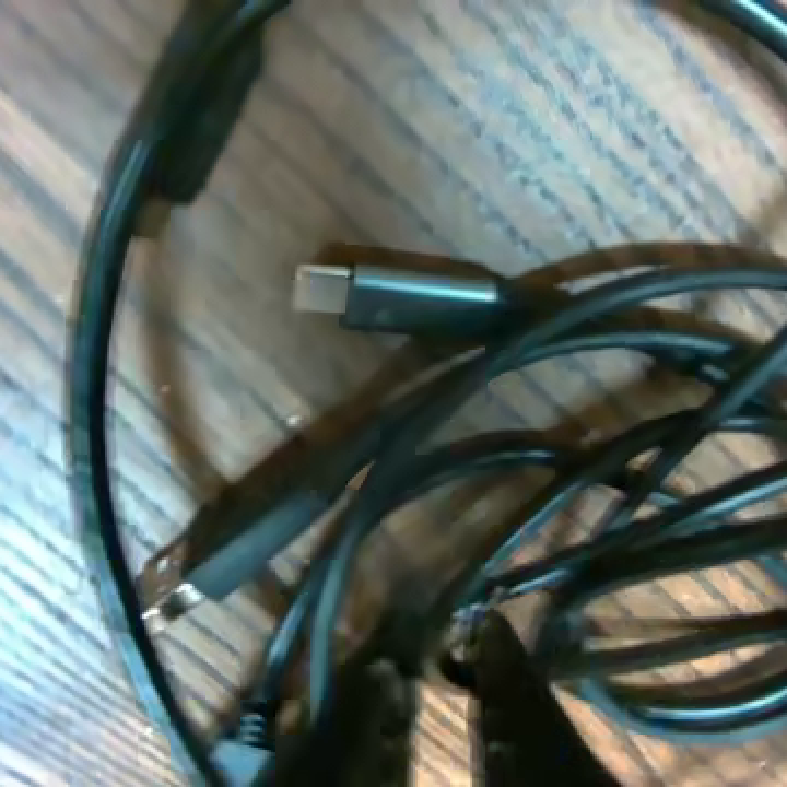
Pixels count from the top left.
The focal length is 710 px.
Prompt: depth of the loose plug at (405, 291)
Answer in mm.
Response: 101 millimetres.

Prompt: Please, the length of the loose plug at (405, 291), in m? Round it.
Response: 0.03 metres.

